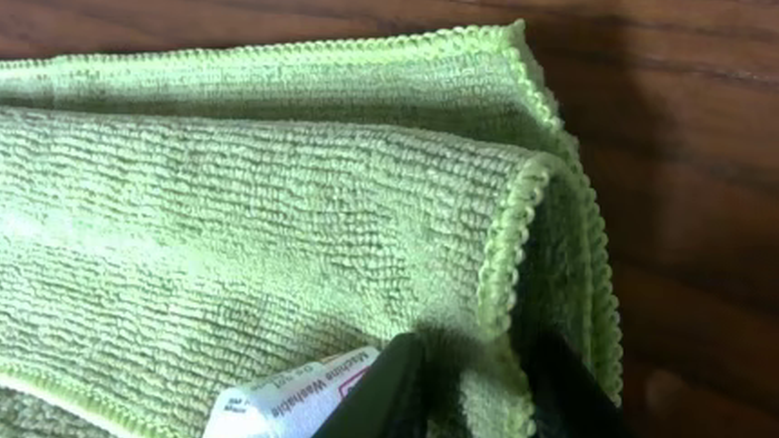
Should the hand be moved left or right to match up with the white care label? left
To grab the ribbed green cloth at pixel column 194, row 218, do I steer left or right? left
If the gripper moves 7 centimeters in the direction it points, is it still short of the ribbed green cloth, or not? Nope.
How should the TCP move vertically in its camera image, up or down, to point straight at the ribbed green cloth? up
